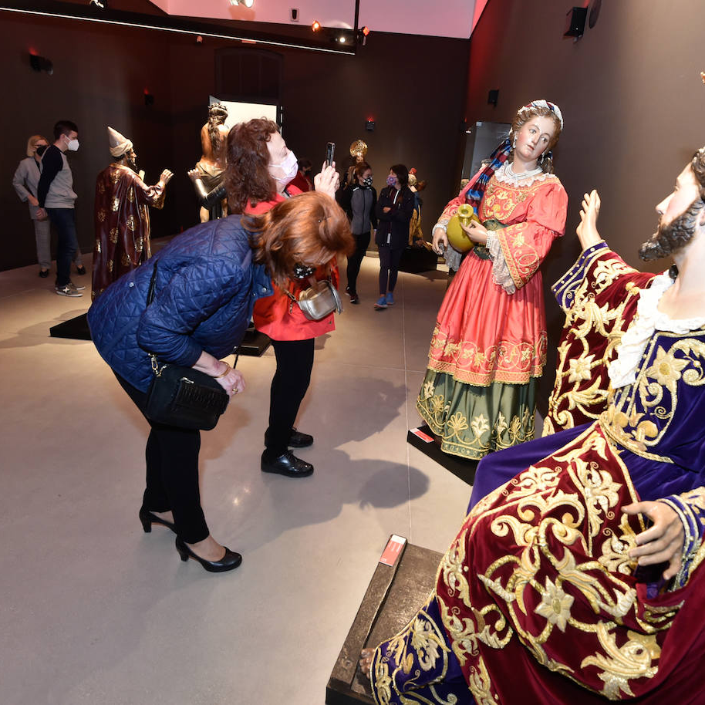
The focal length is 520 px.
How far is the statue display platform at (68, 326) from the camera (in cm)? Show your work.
Edge pixels: (49, 328), (89, 328)
True size ≈ 33.4 cm
Apparent size = 89 - 49 = 40 px
Distance = focal length · true size / apparent size = 520 · 33.4 / 40 = 434.2 cm
